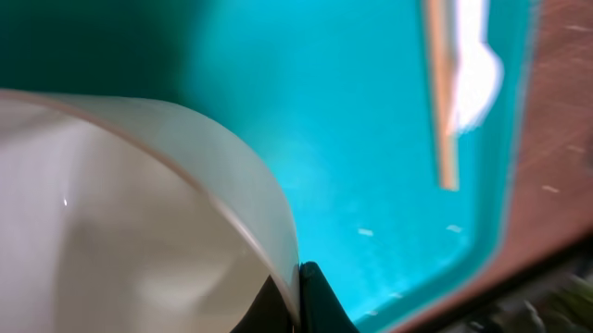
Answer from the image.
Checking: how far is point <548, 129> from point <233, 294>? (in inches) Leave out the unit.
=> 9.5
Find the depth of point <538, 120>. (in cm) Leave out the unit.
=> 20.7
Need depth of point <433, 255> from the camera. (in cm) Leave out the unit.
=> 25.4
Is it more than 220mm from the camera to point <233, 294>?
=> No
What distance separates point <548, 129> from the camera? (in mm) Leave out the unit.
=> 216
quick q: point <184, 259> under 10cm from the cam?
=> No
